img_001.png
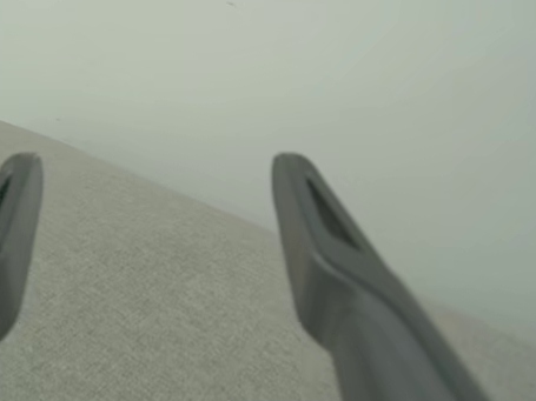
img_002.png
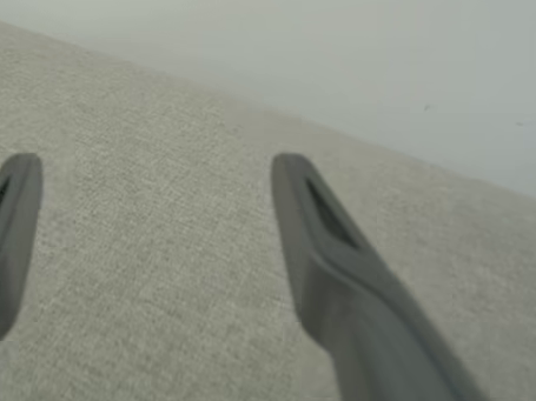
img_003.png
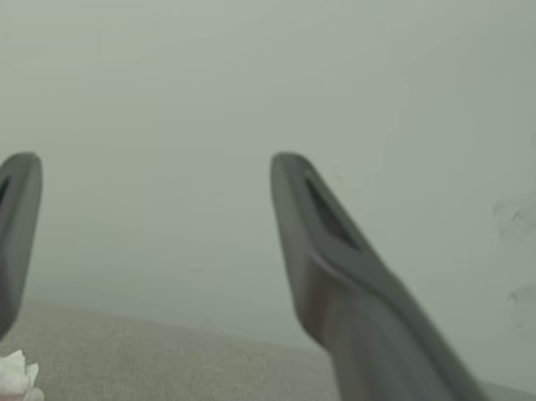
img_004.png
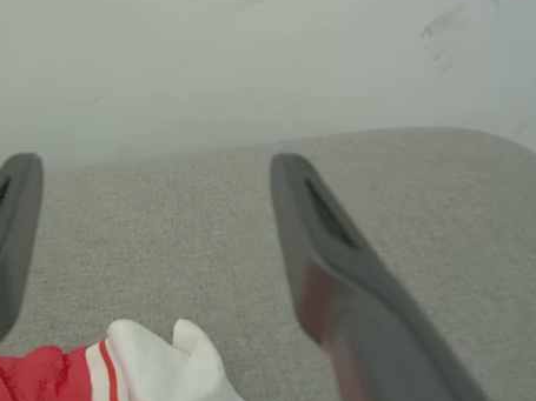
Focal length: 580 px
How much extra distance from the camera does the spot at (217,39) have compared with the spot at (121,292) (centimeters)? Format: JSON {"estimate_cm": 25.3}
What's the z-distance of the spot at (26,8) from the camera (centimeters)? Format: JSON {"estimate_cm": 50.9}
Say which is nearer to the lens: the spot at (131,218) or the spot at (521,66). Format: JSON {"estimate": "spot at (131,218)"}
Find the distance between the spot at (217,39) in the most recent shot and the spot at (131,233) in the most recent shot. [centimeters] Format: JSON {"estimate_cm": 28.3}
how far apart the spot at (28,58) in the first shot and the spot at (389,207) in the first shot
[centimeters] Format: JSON {"estimate_cm": 56.4}
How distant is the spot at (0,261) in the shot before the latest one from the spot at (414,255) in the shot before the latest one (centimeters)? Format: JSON {"estimate_cm": 65.6}
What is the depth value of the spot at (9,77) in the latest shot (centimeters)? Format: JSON {"estimate_cm": 54.3}
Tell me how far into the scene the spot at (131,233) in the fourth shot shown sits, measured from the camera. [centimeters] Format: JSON {"estimate_cm": 36.7}
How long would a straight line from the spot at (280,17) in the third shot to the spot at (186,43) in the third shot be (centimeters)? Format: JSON {"estimate_cm": 10.2}
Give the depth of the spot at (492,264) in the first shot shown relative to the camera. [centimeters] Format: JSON {"estimate_cm": 62.0}
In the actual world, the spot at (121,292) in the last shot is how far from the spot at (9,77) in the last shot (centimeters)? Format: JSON {"estimate_cm": 33.5}
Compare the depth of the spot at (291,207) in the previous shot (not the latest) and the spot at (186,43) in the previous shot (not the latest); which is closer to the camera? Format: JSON {"estimate": "spot at (291,207) in the previous shot (not the latest)"}
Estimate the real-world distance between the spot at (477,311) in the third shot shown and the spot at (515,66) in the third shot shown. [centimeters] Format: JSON {"estimate_cm": 27.9}
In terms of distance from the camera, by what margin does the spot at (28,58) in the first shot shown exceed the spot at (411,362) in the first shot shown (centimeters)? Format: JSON {"estimate_cm": 74.6}
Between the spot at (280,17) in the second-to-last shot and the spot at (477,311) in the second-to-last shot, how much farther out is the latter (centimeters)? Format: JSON {"estimate_cm": 11.7}
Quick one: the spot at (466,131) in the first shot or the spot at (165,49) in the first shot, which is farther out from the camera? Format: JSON {"estimate": "spot at (165,49) in the first shot"}
